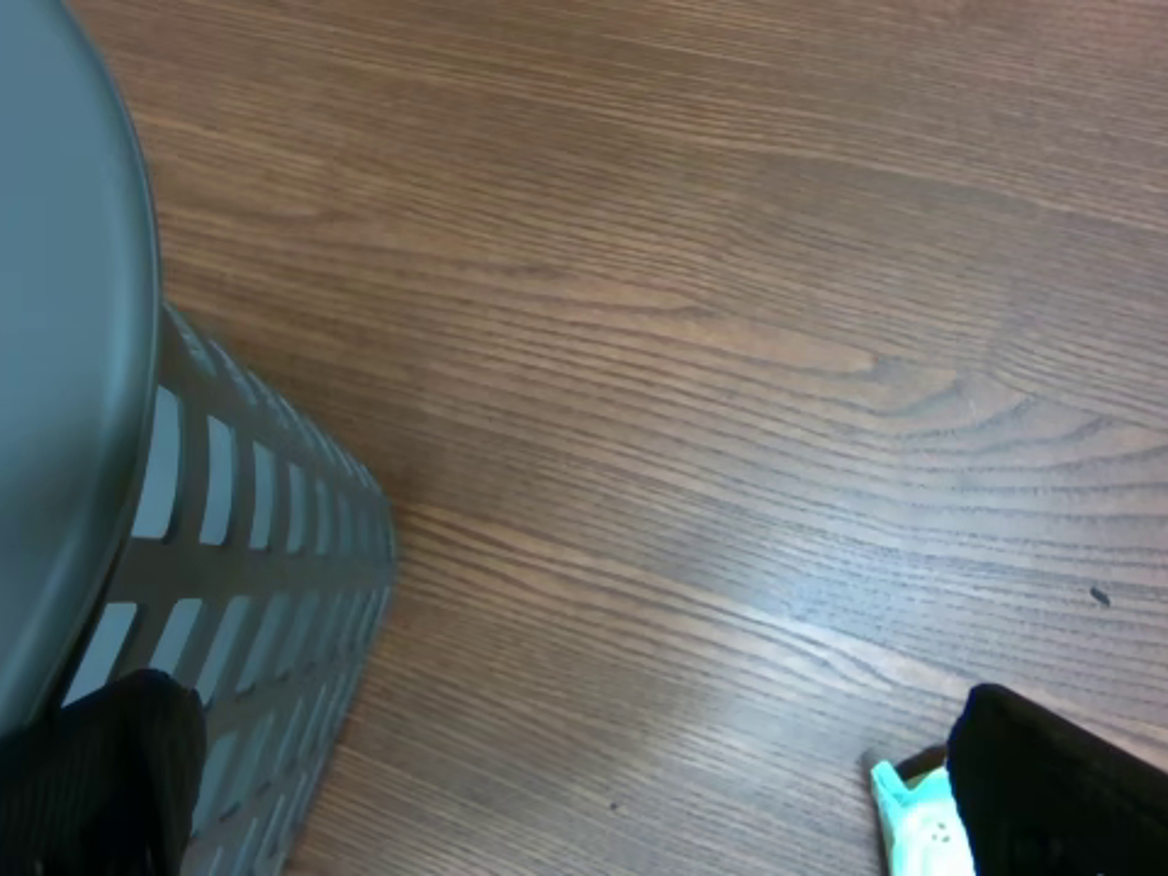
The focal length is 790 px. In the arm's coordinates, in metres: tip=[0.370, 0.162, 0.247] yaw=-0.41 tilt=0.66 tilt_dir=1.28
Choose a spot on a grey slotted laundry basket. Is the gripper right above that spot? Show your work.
Grey slotted laundry basket: pixel (83, 514)
Spot straight below the gripper: (619, 634)
Offset right in the image ≈ -0.049 m
Offset up in the image ≈ 0.022 m
Image right, in the arm's axes = (cos(yaw), sin(yaw)) = (cos(-0.41), sin(-0.41)) = (0.917, -0.399)
Image up, in the arm's axes = (-sin(yaw), cos(yaw)) = (0.399, 0.917)
Move = offset right × image right + offset up × image up = -0.049 × (0.917, -0.399) + 0.022 × (0.399, 0.917) = (-0.036, 0.040) m
Target = tip + move = (0.370, 0.162) + (-0.036, 0.040) = (0.334, 0.202) m
Distance to move = √((-0.036)² + 0.040²) = 0.054 m
Lined up (within 0.02 m)? 0.054 ≥ 0.02, so no
